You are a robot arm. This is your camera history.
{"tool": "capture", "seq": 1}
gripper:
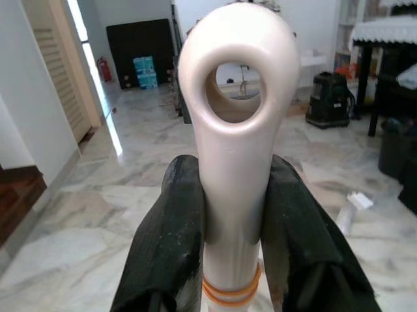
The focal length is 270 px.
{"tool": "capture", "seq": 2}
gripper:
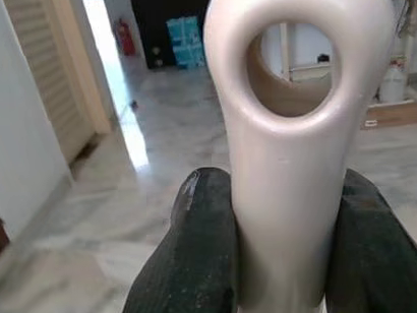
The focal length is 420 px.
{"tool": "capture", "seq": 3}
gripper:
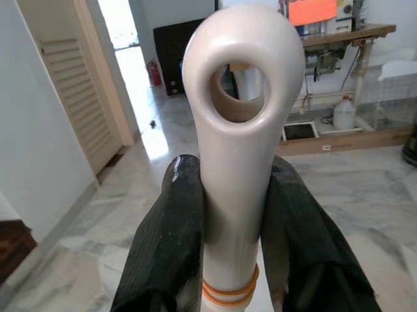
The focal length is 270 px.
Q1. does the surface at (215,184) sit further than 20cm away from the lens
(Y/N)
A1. N.

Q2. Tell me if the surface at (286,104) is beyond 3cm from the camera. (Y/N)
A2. Y.

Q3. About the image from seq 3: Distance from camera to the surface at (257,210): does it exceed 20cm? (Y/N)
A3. N.

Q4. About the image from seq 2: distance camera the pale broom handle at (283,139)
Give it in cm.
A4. Approximately 6.2cm.

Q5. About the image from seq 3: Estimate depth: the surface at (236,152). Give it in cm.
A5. It's roughly 6.5cm from the lens.

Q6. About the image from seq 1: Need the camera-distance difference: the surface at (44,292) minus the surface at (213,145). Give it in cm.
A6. My estimate is 90.6cm.

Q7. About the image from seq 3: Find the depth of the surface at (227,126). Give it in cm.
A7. 6.4cm or so.

